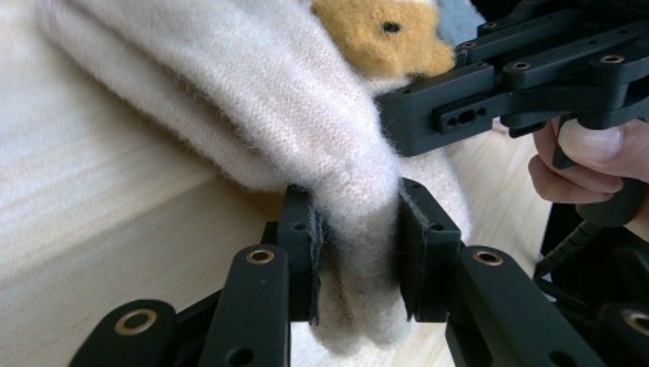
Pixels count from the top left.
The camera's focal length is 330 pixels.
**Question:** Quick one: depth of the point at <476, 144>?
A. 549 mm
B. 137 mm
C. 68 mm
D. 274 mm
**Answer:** D

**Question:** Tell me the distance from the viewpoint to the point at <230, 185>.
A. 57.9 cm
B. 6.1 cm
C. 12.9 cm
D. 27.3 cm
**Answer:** C

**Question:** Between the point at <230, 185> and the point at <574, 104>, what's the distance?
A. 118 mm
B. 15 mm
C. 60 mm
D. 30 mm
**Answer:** A

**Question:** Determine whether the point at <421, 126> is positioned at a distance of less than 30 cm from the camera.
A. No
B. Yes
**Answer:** B

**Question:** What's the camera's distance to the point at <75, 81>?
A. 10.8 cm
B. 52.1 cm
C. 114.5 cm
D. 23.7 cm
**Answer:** A

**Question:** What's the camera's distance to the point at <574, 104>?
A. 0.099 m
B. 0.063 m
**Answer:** A

